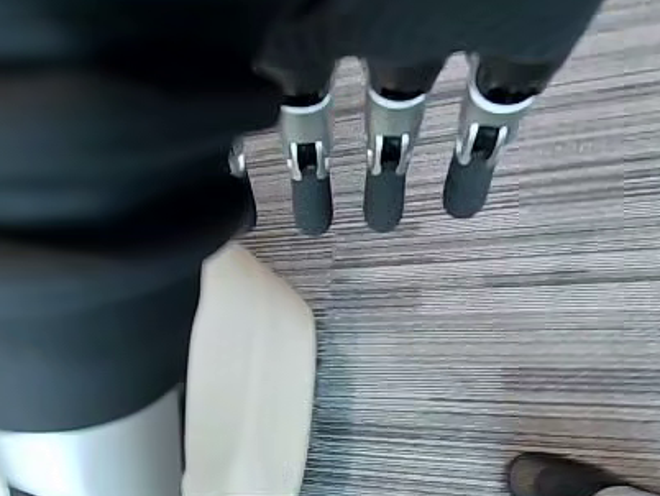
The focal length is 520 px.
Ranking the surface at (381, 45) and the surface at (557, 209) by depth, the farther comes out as the surface at (557, 209).
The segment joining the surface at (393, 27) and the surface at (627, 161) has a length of 663 mm.
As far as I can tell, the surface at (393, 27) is 73 mm from the camera.
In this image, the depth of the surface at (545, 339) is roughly 595 mm.
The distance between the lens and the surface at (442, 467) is 570 mm.
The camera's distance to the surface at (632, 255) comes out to 606 mm.
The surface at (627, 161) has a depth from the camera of 646 mm.
